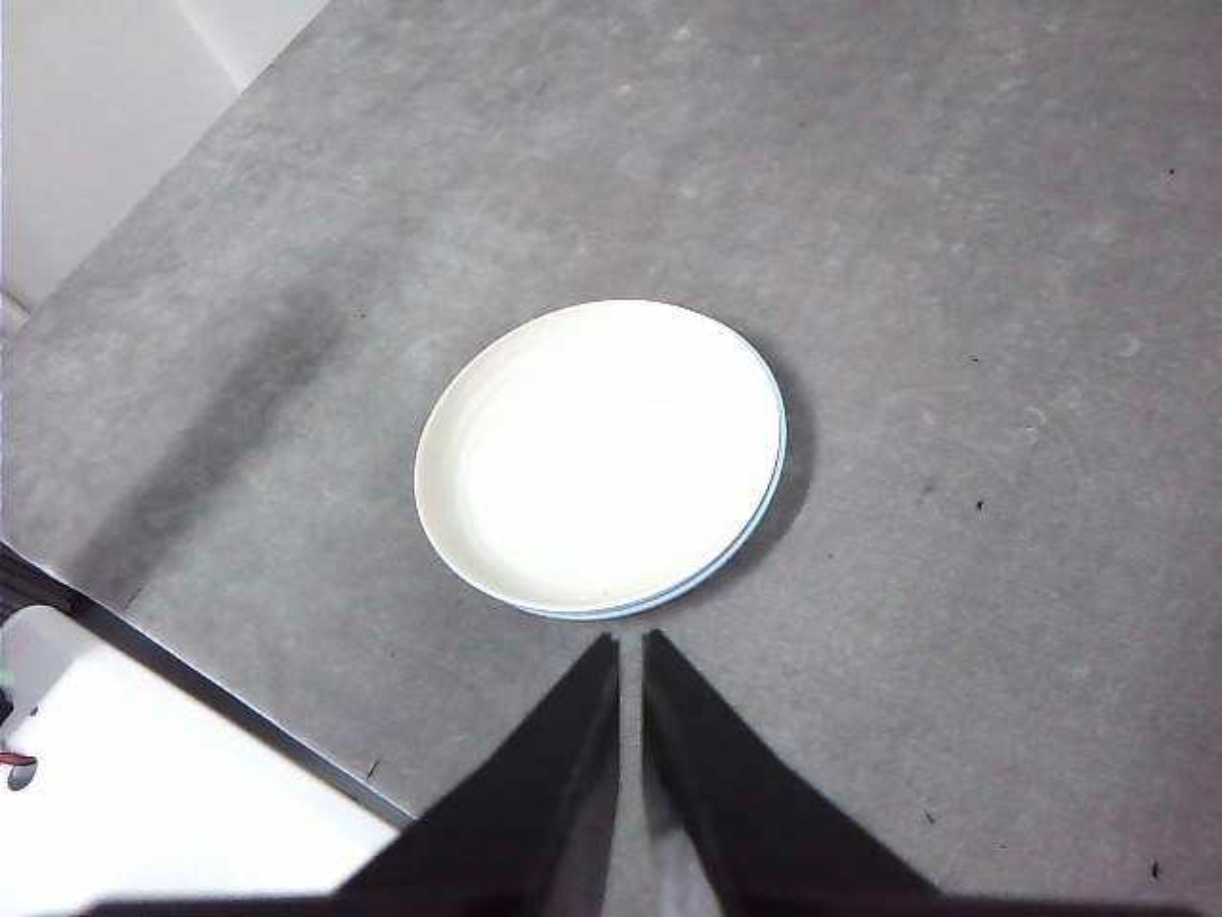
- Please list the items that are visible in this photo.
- A white dish, a grey surface, two dark gripper fingers and a partly visible white object can be seen.
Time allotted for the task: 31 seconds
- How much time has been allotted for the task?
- 31 seconds
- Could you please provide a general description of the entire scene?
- A shallow white dish with a blue outer edge rests on a grey, slightly marked surface. Two dark gripper fingers extend into view from the bottom, and a bright white object is partly visible at the lower left.
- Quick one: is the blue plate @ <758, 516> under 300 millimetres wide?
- Yes.
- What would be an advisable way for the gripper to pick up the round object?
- Grasp it gently by the rim.
